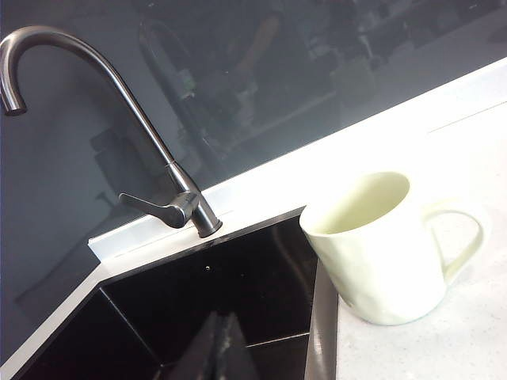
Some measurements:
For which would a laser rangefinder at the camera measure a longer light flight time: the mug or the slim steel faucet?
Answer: the slim steel faucet
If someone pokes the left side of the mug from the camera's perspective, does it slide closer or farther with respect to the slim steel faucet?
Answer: farther
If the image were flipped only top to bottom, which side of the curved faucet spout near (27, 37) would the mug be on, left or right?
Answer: right
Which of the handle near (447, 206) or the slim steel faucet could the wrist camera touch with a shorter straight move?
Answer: the handle
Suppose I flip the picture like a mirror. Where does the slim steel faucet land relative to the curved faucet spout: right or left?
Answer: left
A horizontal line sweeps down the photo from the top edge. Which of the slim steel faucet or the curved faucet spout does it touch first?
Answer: the curved faucet spout
